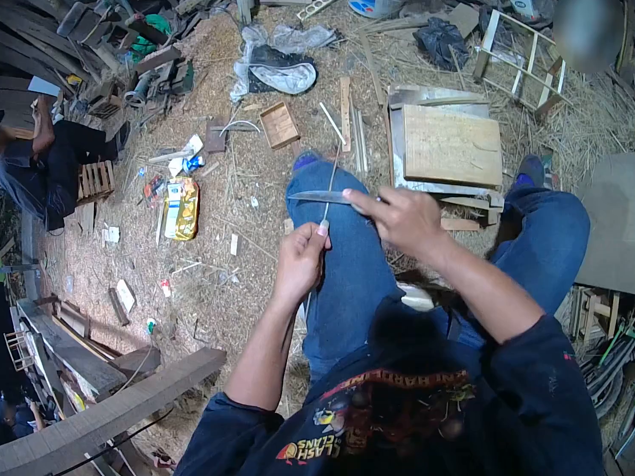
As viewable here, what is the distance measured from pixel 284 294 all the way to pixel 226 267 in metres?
0.73

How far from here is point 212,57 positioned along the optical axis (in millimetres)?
923

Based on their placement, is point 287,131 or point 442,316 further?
point 287,131

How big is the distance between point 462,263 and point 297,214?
0.897 feet

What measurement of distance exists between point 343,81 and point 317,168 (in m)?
0.67

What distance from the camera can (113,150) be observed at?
1.20 meters

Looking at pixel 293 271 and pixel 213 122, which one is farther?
pixel 213 122

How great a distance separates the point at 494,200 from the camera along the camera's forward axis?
0.57 metres

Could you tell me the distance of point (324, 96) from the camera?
90.3cm

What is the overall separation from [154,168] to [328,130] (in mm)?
907

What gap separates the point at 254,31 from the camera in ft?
2.80

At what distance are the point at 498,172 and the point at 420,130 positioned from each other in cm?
25.3

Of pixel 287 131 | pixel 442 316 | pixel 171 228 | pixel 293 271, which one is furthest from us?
pixel 171 228

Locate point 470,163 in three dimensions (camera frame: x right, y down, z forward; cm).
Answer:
(39.9, -19.6, 58.6)

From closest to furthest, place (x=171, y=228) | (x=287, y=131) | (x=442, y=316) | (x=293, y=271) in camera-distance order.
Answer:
(x=293, y=271) < (x=442, y=316) < (x=287, y=131) < (x=171, y=228)

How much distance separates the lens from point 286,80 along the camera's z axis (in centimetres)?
88.2

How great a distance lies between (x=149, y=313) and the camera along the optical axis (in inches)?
45.48

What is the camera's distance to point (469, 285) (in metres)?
0.33

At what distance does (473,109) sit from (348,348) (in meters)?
0.72

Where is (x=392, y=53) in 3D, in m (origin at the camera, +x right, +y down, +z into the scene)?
(0.294, -0.725, 0.814)

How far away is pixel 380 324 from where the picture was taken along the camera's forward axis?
43.9cm

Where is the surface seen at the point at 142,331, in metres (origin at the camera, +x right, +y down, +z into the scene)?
(-0.979, 0.520, 1.164)
